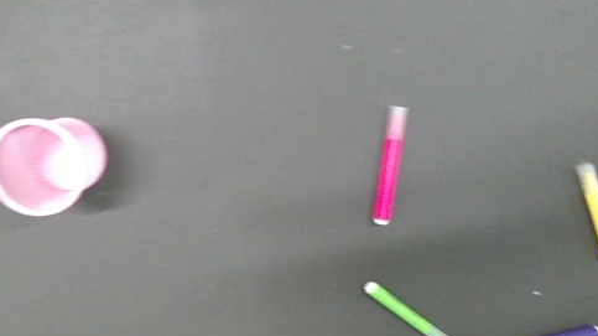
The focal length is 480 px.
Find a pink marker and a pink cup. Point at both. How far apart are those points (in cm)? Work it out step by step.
Pink marker: at (396, 118), depth ≈ 52.7 cm
Pink cup: at (42, 163), depth ≈ 52.7 cm
Offset in the image plane ≈ 39.3 cm
Depth offset = 52.7 − 52.7 = 0.0 cm
Straight-line distance = √(offset in the image plane² + depth offset²) = √(39.3² + 0.0²) = 39.3 cm
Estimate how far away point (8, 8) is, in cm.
49.3
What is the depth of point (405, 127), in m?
0.533
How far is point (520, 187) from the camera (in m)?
0.553
